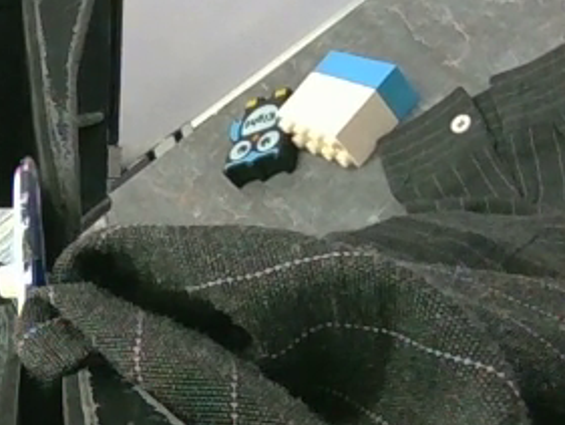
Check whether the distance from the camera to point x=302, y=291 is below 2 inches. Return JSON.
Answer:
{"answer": false}
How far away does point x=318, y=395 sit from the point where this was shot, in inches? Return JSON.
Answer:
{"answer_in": 5.0}
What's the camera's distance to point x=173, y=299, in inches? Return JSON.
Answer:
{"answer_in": 4.6}
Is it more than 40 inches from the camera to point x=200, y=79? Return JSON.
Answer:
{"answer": false}
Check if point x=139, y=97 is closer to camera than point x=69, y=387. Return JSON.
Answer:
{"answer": false}
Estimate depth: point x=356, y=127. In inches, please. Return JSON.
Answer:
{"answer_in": 22.3}
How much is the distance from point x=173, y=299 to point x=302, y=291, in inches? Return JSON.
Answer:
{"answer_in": 0.7}
